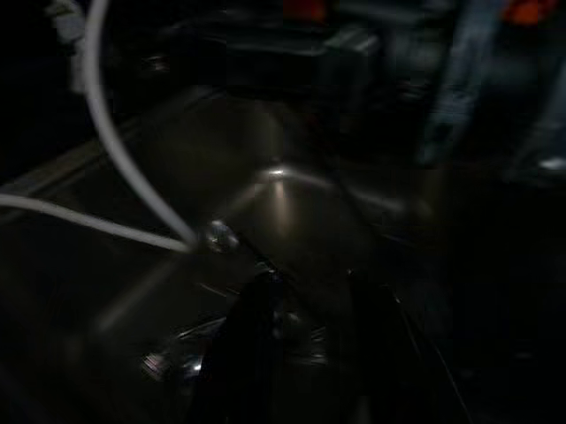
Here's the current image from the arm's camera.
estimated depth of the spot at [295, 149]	63 cm
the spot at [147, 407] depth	39 cm
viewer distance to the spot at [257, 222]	60 cm
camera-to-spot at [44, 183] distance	37 cm
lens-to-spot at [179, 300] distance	49 cm
